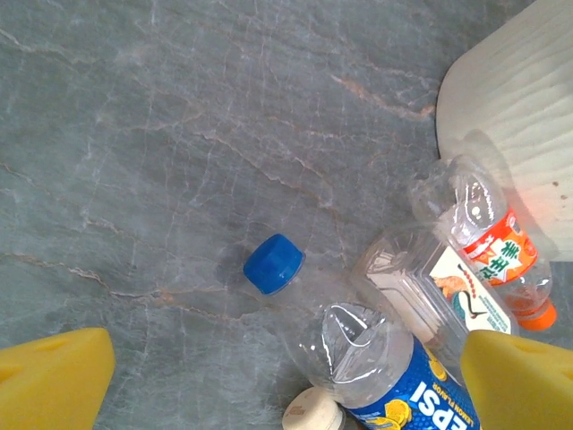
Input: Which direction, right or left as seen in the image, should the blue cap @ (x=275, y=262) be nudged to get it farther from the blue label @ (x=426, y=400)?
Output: left
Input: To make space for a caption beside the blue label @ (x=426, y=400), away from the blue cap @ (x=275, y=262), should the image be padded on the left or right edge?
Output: right
